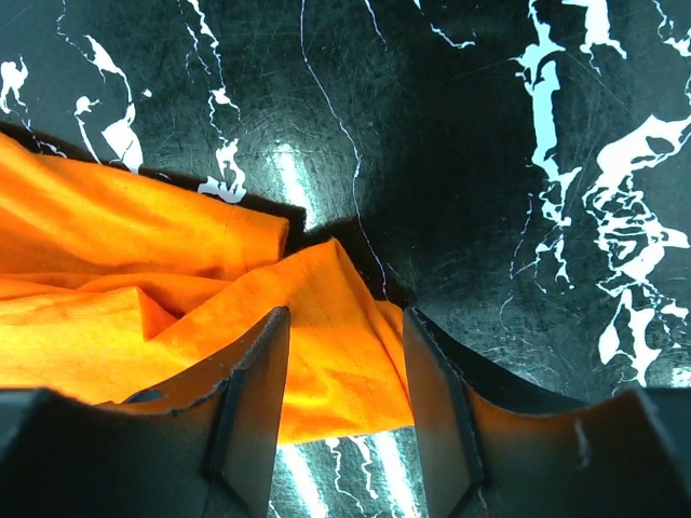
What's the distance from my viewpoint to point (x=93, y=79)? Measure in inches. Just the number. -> 5.9
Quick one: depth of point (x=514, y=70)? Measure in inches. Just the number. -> 4.8
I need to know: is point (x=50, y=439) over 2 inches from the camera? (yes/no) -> No
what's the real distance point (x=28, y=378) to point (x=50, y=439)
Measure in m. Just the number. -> 0.185
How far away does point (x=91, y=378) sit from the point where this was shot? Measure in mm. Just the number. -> 177
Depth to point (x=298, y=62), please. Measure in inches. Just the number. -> 5.2
